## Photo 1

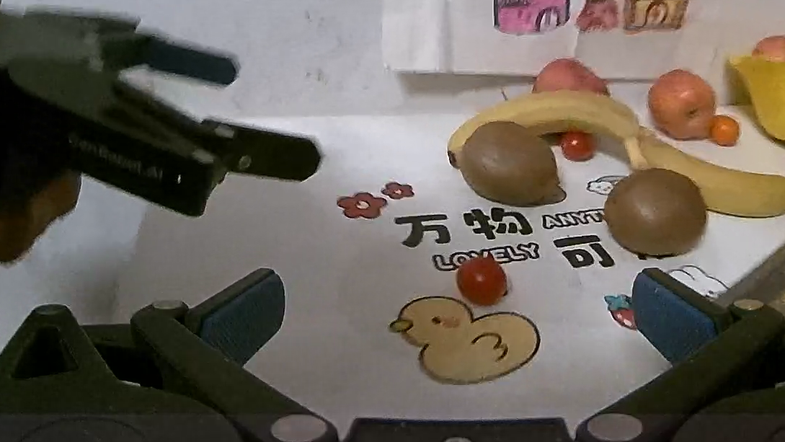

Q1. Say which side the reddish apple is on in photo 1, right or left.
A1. right

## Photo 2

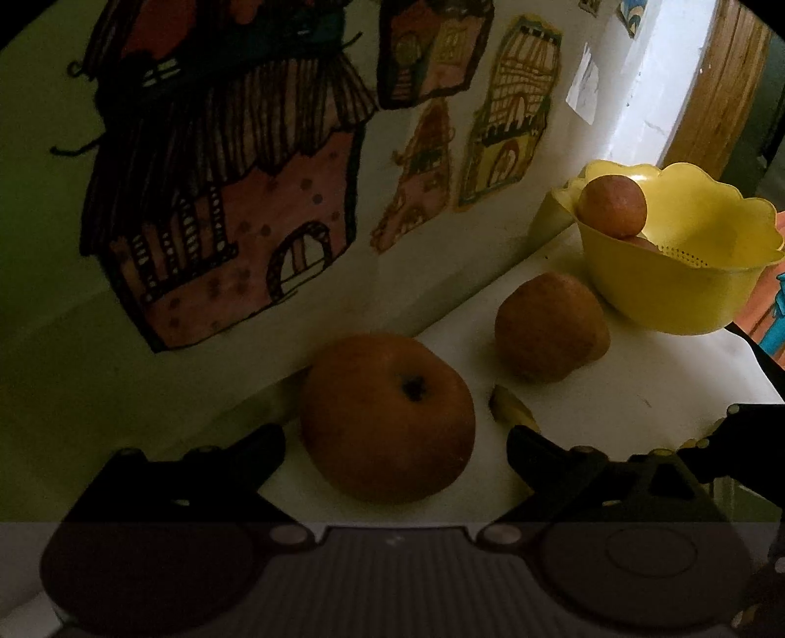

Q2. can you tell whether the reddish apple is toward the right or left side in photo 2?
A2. right

